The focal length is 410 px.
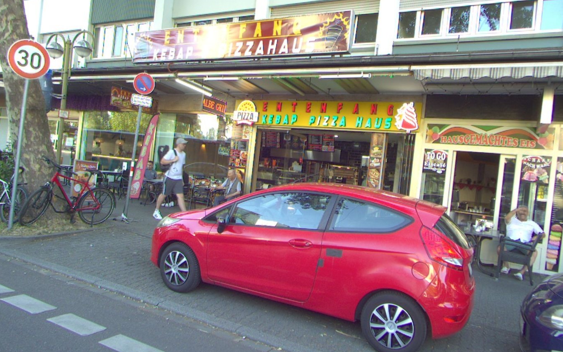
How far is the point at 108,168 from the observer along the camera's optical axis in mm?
14661

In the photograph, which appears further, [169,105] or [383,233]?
[169,105]

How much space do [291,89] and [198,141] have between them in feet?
11.8

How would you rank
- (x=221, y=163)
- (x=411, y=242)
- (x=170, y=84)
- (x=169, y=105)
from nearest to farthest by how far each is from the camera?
(x=411, y=242) → (x=170, y=84) → (x=169, y=105) → (x=221, y=163)

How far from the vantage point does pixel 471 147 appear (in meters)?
8.82

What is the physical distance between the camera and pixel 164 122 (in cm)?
1319

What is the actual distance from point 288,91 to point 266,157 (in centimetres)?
749

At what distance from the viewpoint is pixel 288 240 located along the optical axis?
13.8 feet

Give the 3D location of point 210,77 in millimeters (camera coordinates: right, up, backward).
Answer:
(-1662, 2208, -9479)

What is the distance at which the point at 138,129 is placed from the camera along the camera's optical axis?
2108 cm

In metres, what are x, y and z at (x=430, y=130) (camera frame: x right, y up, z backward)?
(3.28, 0.95, -9.20)

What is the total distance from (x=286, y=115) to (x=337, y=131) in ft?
4.73

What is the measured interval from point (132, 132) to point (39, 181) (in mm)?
15352

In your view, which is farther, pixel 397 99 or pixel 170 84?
pixel 170 84

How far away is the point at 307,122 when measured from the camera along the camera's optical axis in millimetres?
10517

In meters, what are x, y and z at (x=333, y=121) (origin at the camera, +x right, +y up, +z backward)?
(1.27, 1.29, -10.18)

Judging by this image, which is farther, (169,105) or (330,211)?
(169,105)

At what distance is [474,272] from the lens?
13.9 ft

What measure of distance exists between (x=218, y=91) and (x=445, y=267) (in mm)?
8311

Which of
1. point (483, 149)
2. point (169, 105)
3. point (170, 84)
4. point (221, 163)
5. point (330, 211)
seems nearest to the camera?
point (330, 211)

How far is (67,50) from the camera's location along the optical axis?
32.8ft

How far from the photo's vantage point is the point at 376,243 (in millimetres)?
3904

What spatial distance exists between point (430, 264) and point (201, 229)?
247 centimetres
